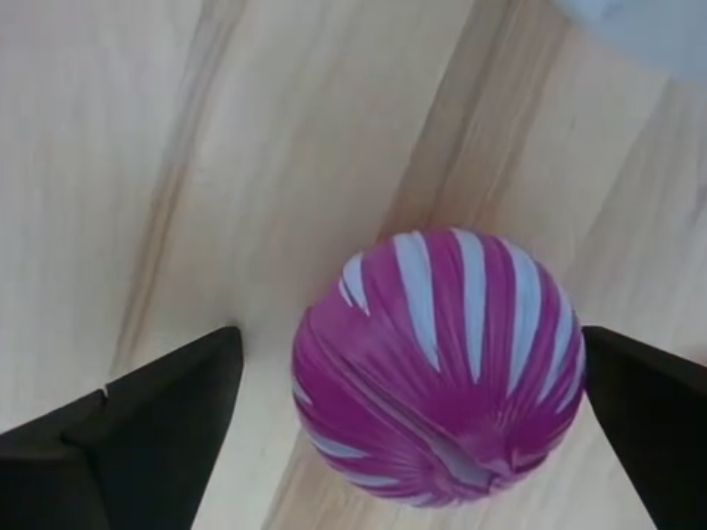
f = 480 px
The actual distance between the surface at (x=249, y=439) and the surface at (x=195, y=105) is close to 8.1 centimeters.
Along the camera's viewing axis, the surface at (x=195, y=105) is 9.6 centimeters out.
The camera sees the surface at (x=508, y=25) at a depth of 9.7 centimeters.
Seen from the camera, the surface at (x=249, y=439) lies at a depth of 12.3 centimeters.
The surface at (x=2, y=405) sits 11.3 centimeters from the camera.
